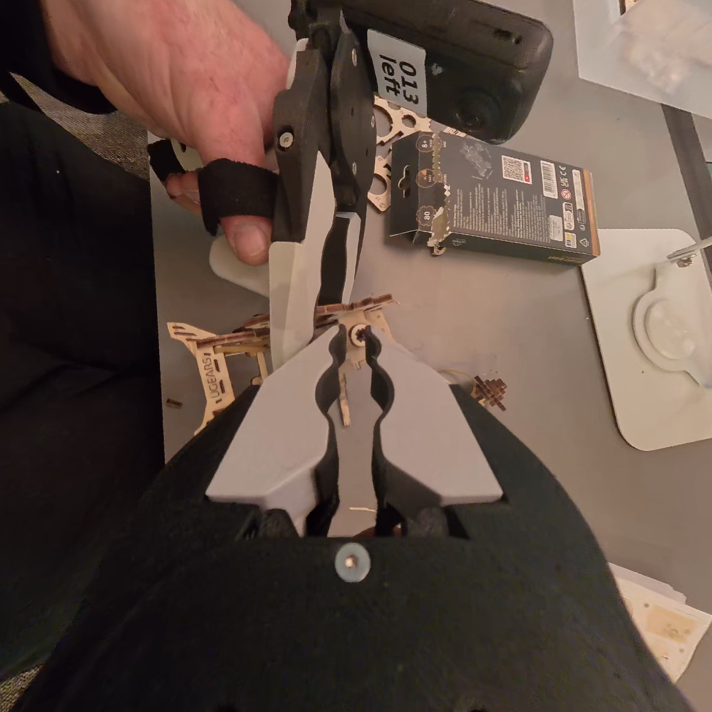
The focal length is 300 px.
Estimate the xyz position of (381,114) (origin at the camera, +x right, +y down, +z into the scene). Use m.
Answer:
(0.025, -0.232, 0.287)

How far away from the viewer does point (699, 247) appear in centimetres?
27.9

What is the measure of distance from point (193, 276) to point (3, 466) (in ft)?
0.545

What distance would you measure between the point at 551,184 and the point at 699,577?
39.2 cm

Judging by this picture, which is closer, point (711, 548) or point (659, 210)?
point (711, 548)

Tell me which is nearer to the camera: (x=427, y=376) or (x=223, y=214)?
(x=427, y=376)

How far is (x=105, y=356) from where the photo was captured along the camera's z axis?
218 mm

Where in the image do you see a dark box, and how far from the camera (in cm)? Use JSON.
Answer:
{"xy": [497, 204], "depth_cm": 26.3}

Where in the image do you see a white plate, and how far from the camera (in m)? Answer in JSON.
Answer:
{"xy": [655, 346], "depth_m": 0.297}

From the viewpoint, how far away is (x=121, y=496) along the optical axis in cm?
20.5

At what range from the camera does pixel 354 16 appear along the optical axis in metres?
0.131

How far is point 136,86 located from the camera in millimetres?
126

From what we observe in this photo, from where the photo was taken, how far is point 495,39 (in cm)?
11.7

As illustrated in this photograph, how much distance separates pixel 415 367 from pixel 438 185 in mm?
213

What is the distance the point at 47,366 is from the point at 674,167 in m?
0.653

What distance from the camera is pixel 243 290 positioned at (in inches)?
9.25

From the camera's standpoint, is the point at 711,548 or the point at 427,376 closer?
the point at 427,376

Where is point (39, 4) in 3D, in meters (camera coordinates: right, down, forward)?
(-0.127, -0.141, 0.120)

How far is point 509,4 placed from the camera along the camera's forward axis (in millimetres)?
342
